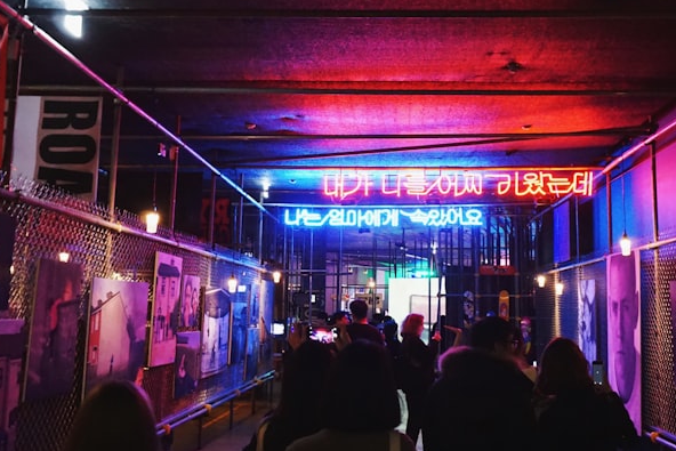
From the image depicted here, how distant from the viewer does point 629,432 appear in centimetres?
360

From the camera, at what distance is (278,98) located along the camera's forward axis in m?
9.51

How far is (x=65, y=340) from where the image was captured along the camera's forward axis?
5472 millimetres

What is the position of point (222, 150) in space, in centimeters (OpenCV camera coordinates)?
(-216, -143, 1311)

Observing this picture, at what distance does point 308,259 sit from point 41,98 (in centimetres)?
1600

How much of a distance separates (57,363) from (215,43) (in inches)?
148

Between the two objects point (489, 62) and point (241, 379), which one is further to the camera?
point (241, 379)

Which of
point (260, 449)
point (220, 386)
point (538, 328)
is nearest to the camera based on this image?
point (260, 449)

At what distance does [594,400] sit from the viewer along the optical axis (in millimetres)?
3416

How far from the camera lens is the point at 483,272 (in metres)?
16.7

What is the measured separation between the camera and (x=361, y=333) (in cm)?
677

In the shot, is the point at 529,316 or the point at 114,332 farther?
the point at 529,316

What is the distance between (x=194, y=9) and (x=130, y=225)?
2142 mm

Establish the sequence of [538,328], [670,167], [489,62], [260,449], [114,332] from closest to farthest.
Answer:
[260,449] < [114,332] < [489,62] < [670,167] < [538,328]

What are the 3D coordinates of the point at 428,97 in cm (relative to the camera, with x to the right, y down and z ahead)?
(120, -169, 897)

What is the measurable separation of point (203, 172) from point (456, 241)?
12756 mm

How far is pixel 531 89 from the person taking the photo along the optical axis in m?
8.71

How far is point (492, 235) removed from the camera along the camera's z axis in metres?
19.6

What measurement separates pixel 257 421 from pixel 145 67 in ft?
23.0

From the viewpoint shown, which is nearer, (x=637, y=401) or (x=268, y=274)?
(x=637, y=401)

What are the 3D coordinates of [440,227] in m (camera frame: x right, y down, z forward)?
(2.61, 0.05, 17.35)

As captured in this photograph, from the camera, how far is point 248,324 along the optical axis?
42.3ft

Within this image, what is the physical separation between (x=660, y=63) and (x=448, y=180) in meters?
5.23
